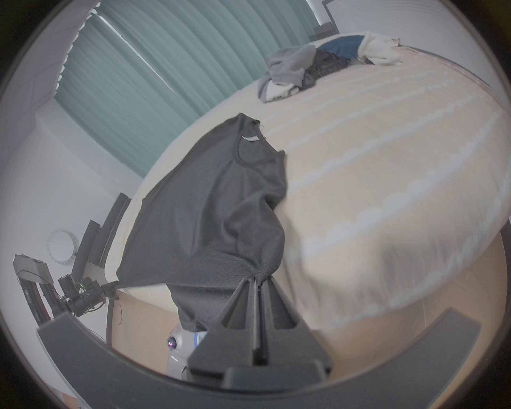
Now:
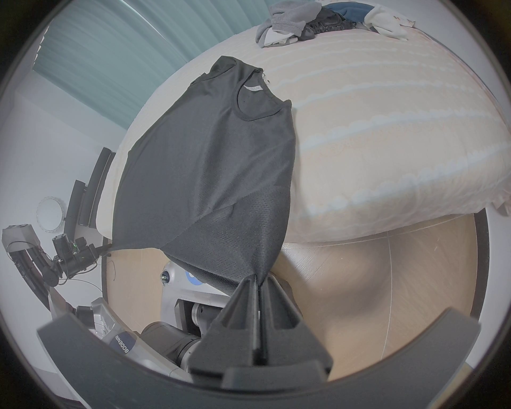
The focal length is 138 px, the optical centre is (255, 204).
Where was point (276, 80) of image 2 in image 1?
[283, 142]
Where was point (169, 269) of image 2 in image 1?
[176, 335]
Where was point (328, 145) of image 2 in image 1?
[359, 235]
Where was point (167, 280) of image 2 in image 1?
[174, 346]
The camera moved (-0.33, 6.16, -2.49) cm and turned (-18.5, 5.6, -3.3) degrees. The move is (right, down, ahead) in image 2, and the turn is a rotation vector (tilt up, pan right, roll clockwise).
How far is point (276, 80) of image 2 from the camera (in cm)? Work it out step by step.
Same point in image 1: (283, 142)
Lens distortion: too large to triangulate
Depth by eye: about 20.2 cm
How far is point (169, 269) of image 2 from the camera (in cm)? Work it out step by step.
Same point in image 1: (176, 335)
Lens distortion: too large to triangulate
Depth by eye: about 39.5 cm
